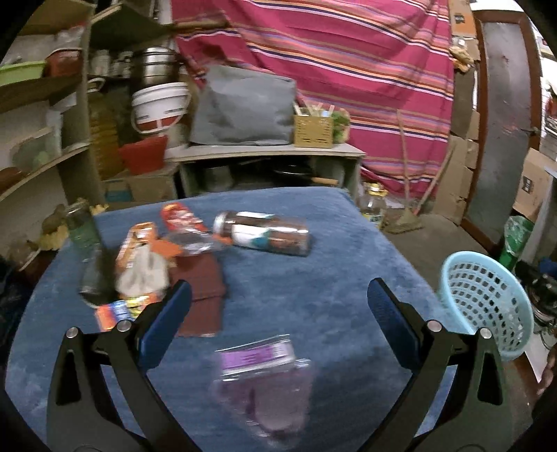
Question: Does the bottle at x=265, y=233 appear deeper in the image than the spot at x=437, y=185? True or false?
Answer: False.

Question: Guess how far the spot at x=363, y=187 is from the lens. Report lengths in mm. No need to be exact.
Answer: Roughly 1235 millimetres.

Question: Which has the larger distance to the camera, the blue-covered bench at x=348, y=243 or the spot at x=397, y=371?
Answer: That would be the blue-covered bench at x=348, y=243.

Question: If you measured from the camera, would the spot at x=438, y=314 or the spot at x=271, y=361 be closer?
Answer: The nearer one is the spot at x=271, y=361.

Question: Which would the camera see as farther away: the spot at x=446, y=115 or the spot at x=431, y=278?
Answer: It's the spot at x=446, y=115.

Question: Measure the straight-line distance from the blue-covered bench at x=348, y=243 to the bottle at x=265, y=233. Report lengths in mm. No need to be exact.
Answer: I'd say 143 millimetres.

